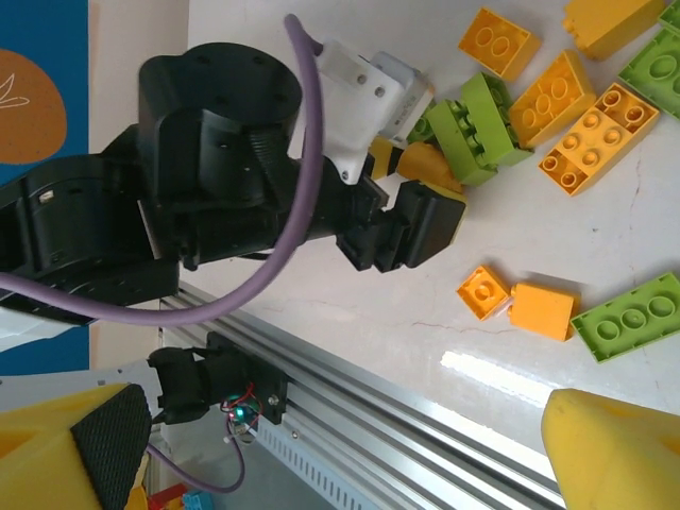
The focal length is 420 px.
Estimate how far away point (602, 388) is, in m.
0.27
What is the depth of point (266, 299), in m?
0.55
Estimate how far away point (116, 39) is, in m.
0.69
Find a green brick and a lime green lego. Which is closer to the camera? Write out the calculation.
Green brick: pixel (643, 316), depth ≈ 24.6 cm
Lime green lego: pixel (449, 119), depth ≈ 31.0 cm
Comparison: 24.6 < 31.0
Closer: green brick
